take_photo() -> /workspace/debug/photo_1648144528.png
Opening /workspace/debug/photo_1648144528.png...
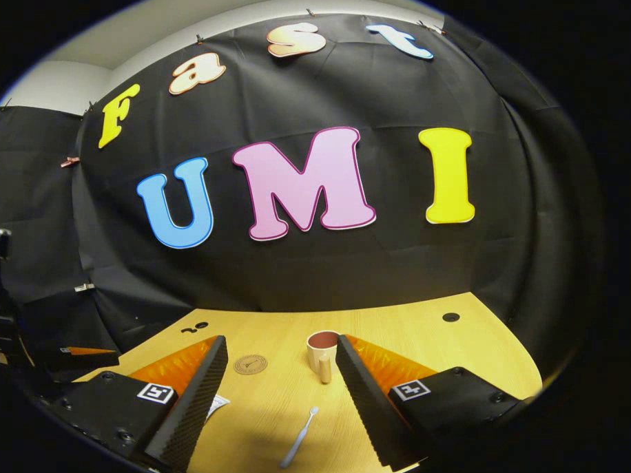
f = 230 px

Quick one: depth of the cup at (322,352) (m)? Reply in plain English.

Its depth is about 0.379 meters.

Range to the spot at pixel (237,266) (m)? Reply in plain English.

0.647 meters.

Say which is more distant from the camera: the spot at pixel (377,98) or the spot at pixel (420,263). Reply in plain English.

That's the spot at pixel (420,263).

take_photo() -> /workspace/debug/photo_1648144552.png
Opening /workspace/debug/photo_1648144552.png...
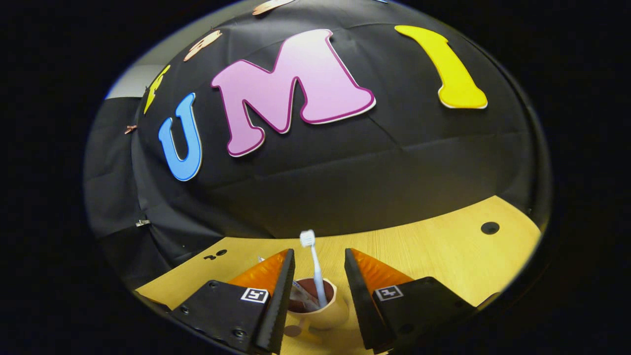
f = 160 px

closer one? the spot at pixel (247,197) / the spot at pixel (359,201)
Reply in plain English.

The spot at pixel (359,201) is closer to the camera.

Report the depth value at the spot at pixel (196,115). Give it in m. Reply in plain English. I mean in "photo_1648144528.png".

I'd say 0.496 meters.

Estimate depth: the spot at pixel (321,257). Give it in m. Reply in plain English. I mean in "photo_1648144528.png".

The depth is 0.619 meters.

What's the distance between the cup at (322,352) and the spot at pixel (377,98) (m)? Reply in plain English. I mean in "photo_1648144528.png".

That's roughly 0.712 meters.

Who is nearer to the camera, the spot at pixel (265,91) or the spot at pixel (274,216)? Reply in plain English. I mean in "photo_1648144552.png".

Going with the spot at pixel (265,91).

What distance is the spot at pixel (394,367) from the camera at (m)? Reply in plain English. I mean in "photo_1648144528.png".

Depth: 0.093 meters.

